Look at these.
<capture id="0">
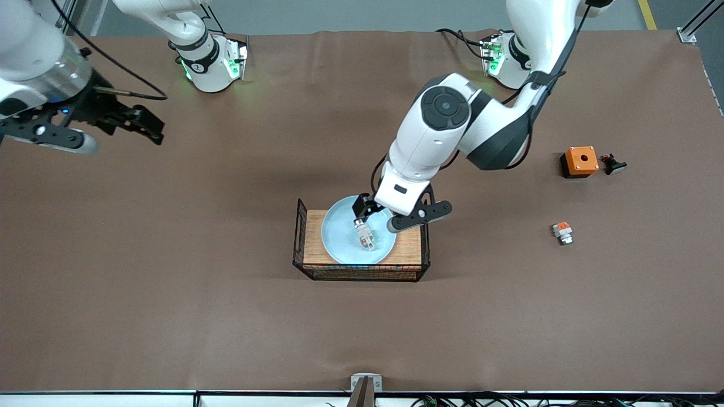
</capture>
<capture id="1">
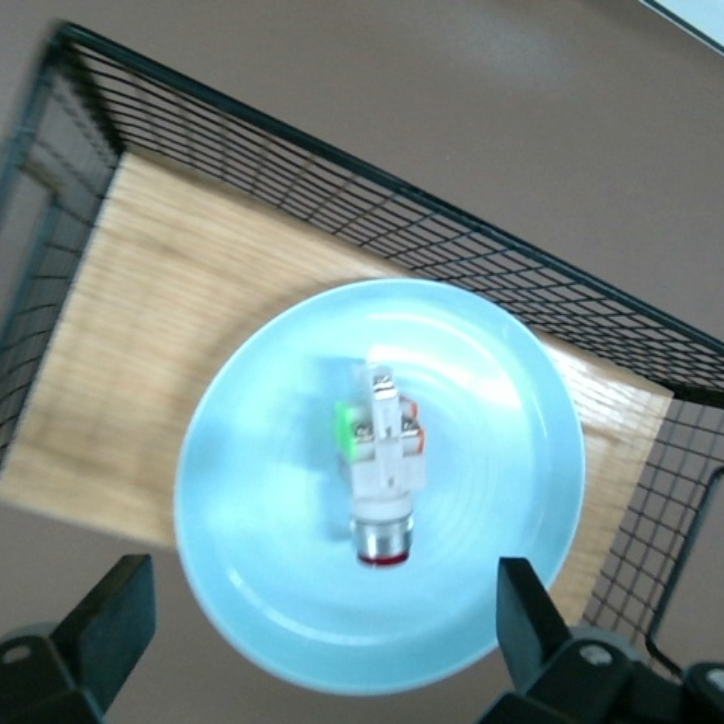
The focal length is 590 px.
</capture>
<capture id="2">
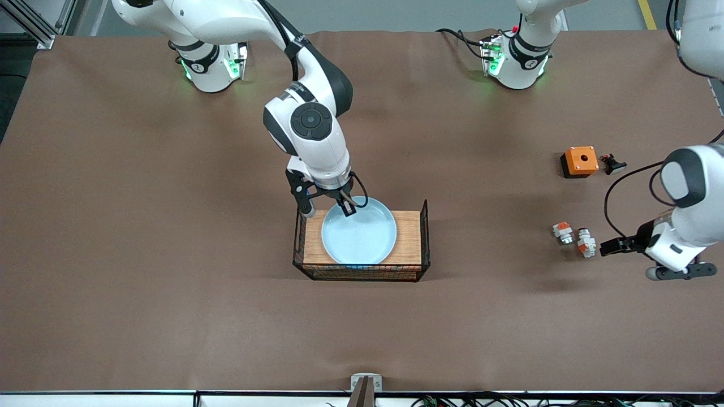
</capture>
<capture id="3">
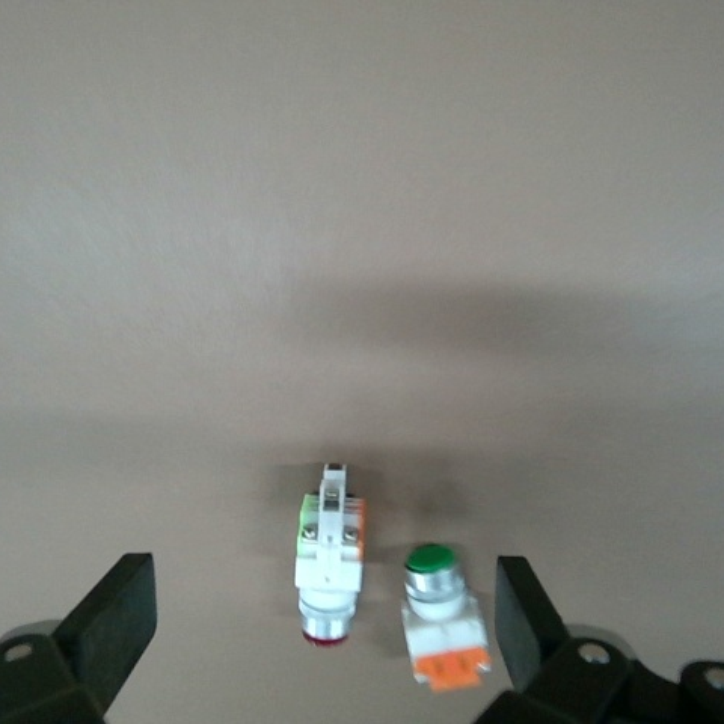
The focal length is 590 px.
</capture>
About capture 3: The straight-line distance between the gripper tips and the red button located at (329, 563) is 11.1 cm.
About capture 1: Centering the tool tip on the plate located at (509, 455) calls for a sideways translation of 8.0 cm right.
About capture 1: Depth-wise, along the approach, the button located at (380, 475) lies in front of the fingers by 6.5 cm.
